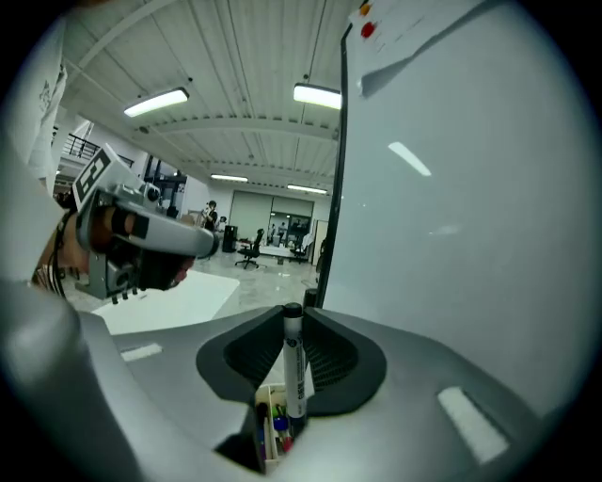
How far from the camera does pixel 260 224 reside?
4.538 metres

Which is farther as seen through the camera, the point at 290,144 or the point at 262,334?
the point at 290,144

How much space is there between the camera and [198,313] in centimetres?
83.7

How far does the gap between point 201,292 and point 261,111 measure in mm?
2394

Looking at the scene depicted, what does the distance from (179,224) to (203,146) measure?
3825 mm

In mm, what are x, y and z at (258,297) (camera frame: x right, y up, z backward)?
(-750, -1059, -2381)

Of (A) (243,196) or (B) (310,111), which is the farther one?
(A) (243,196)

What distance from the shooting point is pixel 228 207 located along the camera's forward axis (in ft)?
14.745

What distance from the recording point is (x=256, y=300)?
7.438ft

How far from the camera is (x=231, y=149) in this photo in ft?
8.818

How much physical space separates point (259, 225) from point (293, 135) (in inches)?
124.10

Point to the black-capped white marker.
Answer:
(293, 367)

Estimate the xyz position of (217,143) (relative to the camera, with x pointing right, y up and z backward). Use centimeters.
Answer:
(-175.0, 202.7, -243.9)

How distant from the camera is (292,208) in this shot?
14.780 feet

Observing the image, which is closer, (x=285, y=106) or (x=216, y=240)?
(x=216, y=240)

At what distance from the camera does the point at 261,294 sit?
2532mm

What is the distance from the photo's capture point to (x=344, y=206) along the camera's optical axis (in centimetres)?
15.2

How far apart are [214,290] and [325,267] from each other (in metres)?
1.462

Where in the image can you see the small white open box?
(267, 395)
